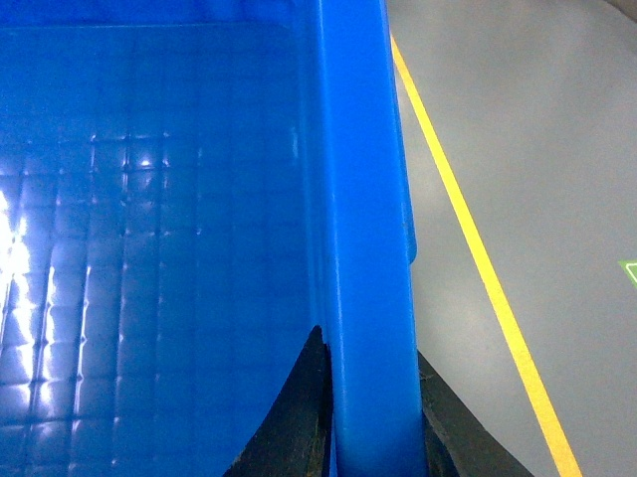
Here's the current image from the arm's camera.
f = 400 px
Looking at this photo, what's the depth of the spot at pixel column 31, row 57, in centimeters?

26.7cm.

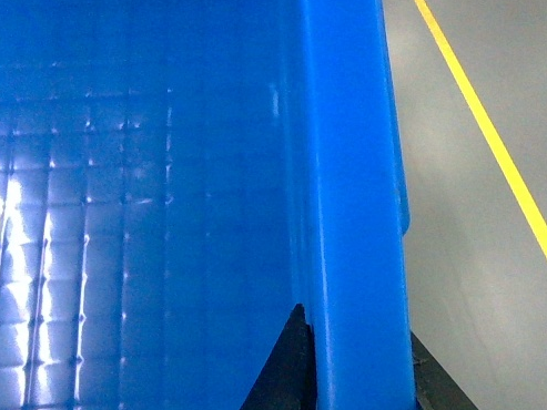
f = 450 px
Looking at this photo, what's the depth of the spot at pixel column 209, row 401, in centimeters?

21.6cm.

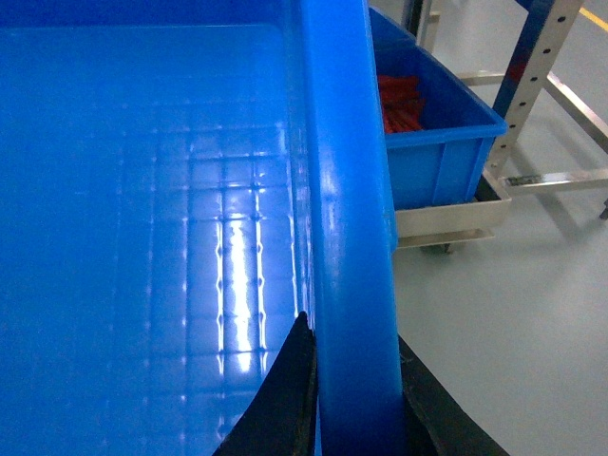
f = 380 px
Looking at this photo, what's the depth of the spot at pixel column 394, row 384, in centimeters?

7.1cm.

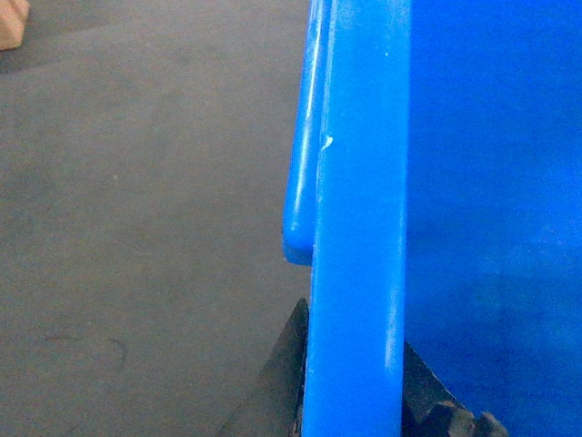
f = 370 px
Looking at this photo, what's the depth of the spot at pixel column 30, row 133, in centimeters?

57.2cm.

